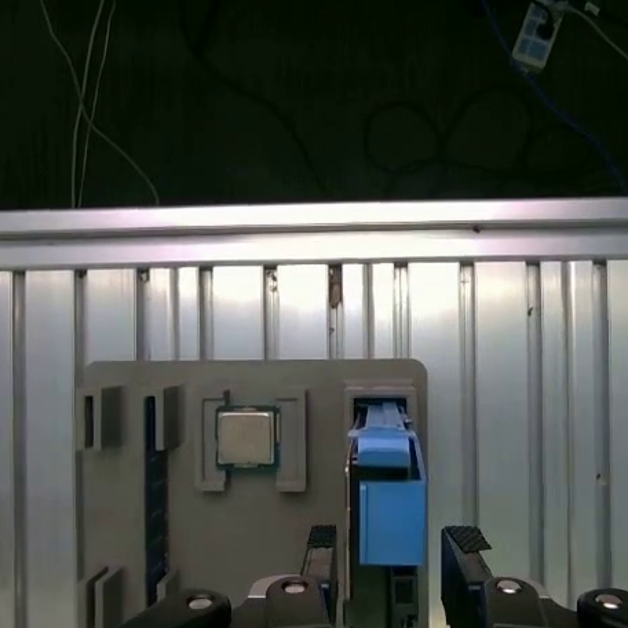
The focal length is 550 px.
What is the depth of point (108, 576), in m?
0.314
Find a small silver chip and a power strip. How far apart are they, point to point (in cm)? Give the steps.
Small silver chip: pixel (245, 433), depth ≈ 31.2 cm
Power strip: pixel (530, 54), depth ≈ 114.5 cm
Offset in the image plane ≈ 78.6 cm
Depth offset = 114.5 − 31.2 = 83.3 cm
Straight-line distance = √(offset in the image plane² + depth offset²) = √(78.6² + 83.3²) = 114.5 cm
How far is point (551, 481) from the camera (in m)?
0.327
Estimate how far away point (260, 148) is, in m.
1.168
